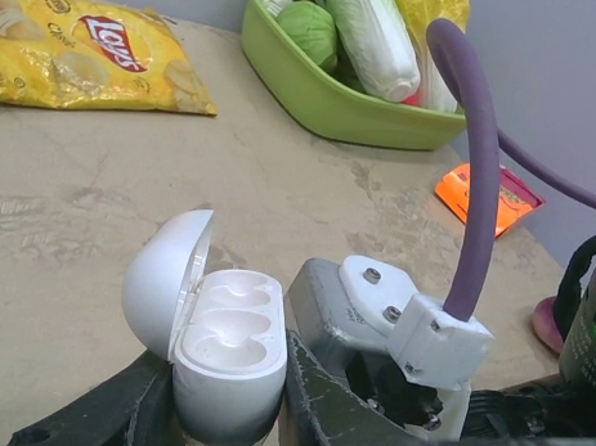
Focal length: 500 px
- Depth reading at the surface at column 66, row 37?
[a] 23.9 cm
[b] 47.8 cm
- [b] 47.8 cm
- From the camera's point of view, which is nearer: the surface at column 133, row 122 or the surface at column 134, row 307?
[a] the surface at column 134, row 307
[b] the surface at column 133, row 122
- [a] the surface at column 134, row 307
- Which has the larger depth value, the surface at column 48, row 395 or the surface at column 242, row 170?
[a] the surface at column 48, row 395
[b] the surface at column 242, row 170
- [b] the surface at column 242, row 170
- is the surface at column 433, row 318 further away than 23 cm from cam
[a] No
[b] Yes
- [a] No
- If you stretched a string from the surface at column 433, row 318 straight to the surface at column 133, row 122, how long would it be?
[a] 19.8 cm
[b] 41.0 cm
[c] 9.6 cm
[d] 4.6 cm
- [b] 41.0 cm
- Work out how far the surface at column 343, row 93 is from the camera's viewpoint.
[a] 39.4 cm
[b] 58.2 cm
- [b] 58.2 cm
